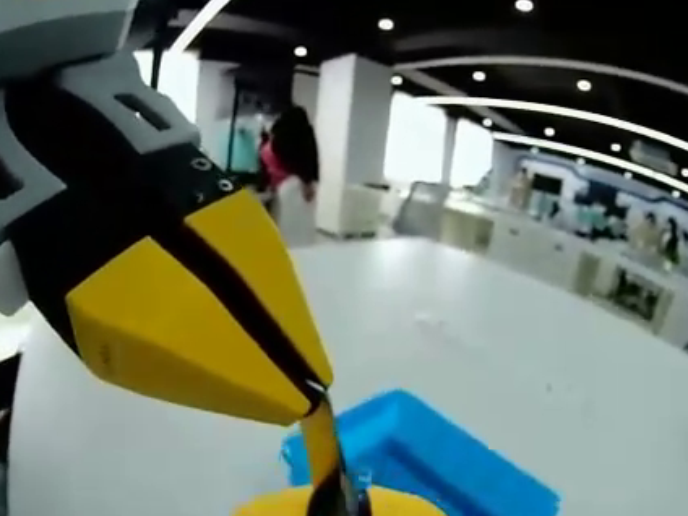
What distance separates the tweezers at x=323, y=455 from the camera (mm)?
76 millimetres.

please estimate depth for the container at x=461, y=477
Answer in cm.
22.0 centimetres.

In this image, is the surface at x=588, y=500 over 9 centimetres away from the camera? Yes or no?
Yes.

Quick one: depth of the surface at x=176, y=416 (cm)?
27.9 centimetres.

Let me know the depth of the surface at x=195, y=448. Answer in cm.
24.4 centimetres.

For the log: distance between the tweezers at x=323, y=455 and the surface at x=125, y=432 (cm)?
28.3 centimetres.

